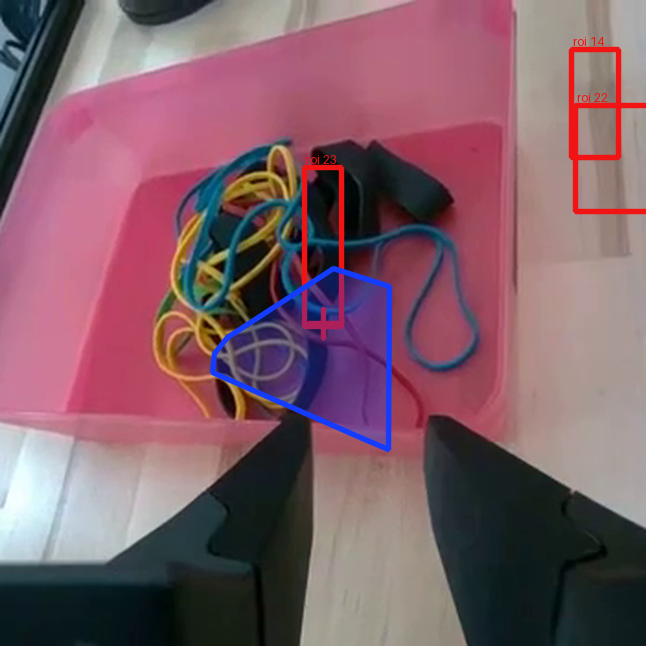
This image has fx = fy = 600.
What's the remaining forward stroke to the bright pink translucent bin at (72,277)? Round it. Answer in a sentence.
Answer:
Projected onto the approach axis, the distance from the fingertips to the bright pink translucent bin at (72,277) comes to 23 centimetres.
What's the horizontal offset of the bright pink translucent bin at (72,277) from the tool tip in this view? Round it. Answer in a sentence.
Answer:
The horizontal offset in the image from the tool tip to the bright pink translucent bin at (72,277) is 15 centimetres left.
